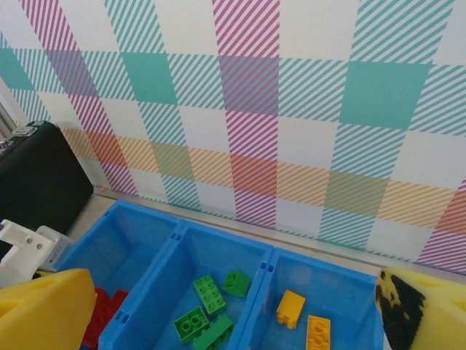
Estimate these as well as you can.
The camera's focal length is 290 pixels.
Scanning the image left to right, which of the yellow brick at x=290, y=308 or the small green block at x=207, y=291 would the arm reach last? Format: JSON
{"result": "the yellow brick"}

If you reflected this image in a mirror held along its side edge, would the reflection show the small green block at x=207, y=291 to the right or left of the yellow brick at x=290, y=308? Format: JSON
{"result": "right"}

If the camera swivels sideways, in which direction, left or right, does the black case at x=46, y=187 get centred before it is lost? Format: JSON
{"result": "left"}

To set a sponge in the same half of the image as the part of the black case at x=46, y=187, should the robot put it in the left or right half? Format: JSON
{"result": "left"}

